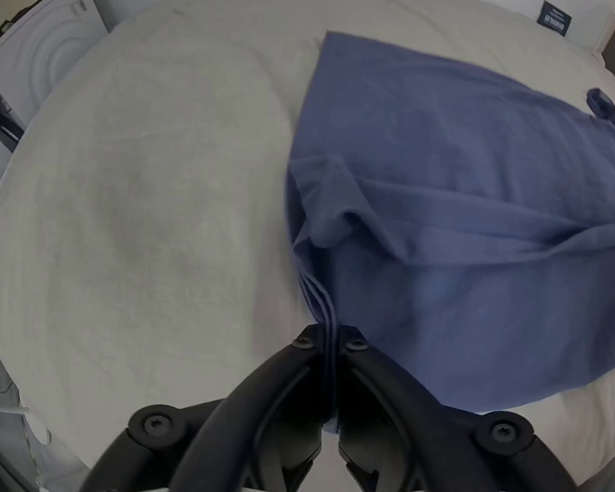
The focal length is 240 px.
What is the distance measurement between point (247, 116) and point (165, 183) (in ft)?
0.278

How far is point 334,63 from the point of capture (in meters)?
0.189

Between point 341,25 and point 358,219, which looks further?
point 341,25

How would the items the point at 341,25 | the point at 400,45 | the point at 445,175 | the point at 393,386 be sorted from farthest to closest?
the point at 341,25 > the point at 400,45 > the point at 445,175 > the point at 393,386

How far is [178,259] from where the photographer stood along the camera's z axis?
148 mm

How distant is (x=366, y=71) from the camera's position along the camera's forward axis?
0.594ft

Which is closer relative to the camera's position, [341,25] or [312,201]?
[312,201]

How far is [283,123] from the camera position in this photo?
17.0 cm

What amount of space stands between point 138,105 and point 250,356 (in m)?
0.284

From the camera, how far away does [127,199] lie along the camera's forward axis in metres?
0.168

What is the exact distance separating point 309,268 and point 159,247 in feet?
0.347

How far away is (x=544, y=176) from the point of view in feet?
0.456

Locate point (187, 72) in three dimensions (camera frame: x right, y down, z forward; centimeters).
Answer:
(-14.7, -19.3, 21.3)

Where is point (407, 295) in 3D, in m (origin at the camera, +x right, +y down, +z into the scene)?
(0.057, 0.029, 0.131)

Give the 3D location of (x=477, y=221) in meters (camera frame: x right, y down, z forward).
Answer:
(0.113, -0.014, 0.136)

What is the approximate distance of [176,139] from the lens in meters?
0.180

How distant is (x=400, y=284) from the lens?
5.24 inches

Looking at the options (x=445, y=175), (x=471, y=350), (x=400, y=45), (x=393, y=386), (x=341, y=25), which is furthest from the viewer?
(x=341, y=25)

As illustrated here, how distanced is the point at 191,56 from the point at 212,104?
132 mm

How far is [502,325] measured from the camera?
12.1 cm

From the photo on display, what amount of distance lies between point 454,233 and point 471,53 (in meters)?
0.282

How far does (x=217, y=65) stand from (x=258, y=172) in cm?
16.8

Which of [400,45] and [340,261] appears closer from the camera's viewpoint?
[340,261]
